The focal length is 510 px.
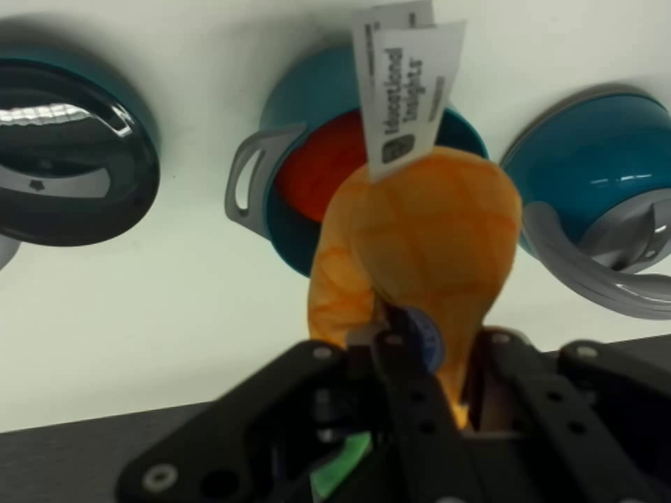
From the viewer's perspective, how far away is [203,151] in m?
0.306

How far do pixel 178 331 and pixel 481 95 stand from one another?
0.289 meters

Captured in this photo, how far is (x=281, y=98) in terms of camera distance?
0.850 ft

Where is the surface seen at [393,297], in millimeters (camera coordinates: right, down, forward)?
(16, 13, 145)

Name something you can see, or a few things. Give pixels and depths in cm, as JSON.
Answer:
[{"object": "pineapple plush toy", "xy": [437, 230], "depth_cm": 14.7}, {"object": "teal kettle", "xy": [619, 151], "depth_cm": 29.5}, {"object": "dark-topped pan", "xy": [32, 142], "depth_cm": 24.3}]

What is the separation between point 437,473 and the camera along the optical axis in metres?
0.076

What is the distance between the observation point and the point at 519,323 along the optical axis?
0.496m

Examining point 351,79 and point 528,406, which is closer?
point 528,406

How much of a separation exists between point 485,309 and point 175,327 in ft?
1.061

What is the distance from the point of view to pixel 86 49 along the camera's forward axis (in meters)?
0.254

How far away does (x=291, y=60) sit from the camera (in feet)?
0.911

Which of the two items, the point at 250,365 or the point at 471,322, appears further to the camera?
the point at 250,365

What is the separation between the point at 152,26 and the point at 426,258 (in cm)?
19.5

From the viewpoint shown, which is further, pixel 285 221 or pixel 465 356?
pixel 285 221

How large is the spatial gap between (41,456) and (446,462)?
114.3 centimetres

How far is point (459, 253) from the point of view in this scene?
5.68 inches

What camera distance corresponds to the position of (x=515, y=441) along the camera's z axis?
0.313 feet

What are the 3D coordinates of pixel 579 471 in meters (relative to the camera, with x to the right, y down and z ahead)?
(0.036, 0.033, 0.077)
